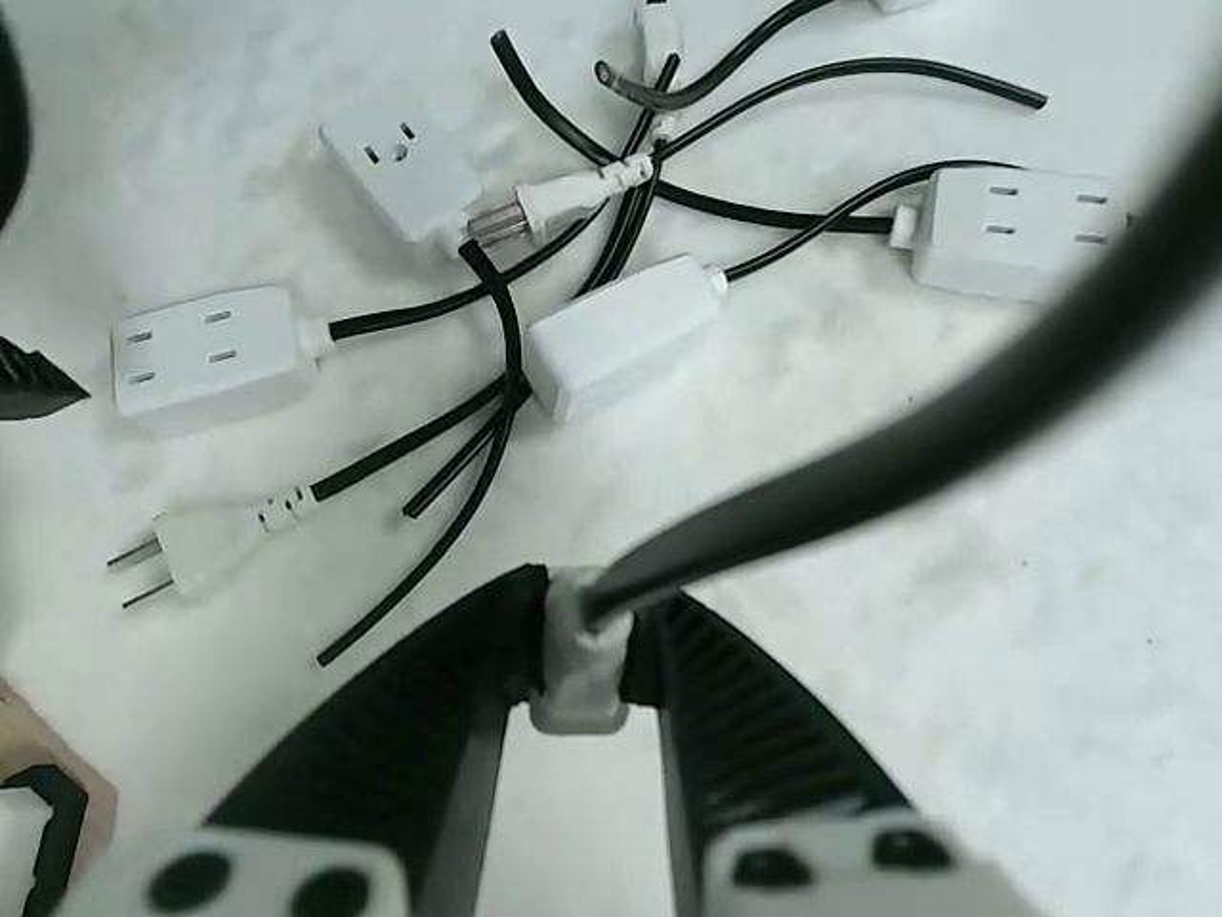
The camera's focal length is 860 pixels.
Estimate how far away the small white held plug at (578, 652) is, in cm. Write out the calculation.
Physical size ≈ 1.2 cm
Edges: (544, 650), (626, 655)
Size in pixels = √((626 - 544)² + (655 - 650)²) = 82 px
Depth = focal length · physical size / size in pixels = 860 · 1.2 / 82 = 12.6 cm
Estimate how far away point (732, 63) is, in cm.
25.8
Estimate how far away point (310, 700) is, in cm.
21.5
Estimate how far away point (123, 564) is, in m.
0.227
